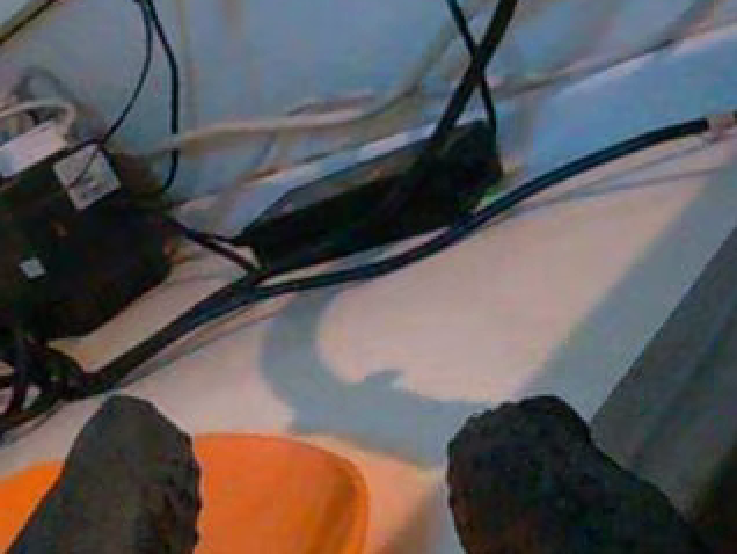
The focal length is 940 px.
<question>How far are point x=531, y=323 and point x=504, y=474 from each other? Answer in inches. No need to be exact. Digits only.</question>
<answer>9</answer>
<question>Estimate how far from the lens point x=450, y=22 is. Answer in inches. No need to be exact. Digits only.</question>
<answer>18</answer>
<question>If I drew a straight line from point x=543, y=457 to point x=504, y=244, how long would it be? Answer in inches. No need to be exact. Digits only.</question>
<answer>12</answer>
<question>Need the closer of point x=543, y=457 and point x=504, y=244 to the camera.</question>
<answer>point x=543, y=457</answer>
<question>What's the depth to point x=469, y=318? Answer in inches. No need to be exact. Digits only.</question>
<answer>14</answer>
